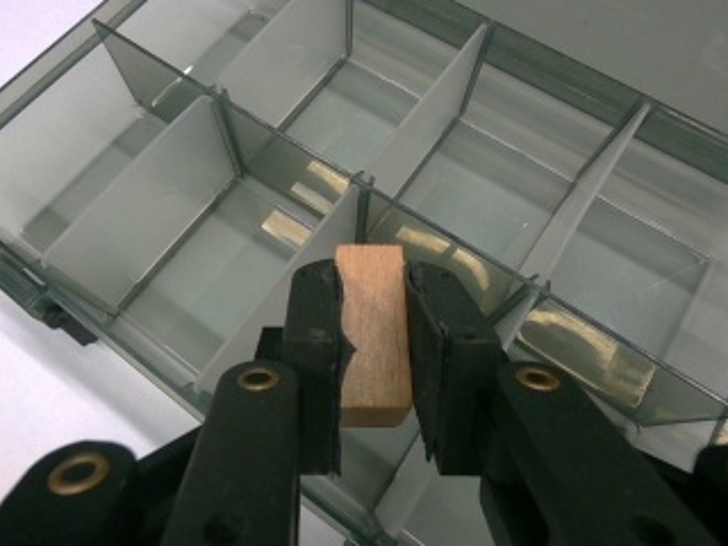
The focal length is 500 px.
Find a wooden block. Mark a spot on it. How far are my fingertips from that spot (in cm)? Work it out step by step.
Where the fingertips would meet: at (368, 301), depth: about 11.2 cm
Wooden block: at (374, 396), depth: about 8.8 cm
Forward = object depth - fingertip depth = 8.8 - 11.2 = -2.4 cm
Right of the fingertips: about -0.1 cm
Down from the fingertips: about 1.6 cm
Distance = sqrt(forward^2 + right^2 + down^2) = sqrt((-2.4)^2 + (-0.1)^2 + 1.6^2) = 2.9 cm
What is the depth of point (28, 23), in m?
0.199
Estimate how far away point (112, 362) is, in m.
0.148
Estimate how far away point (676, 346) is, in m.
0.144
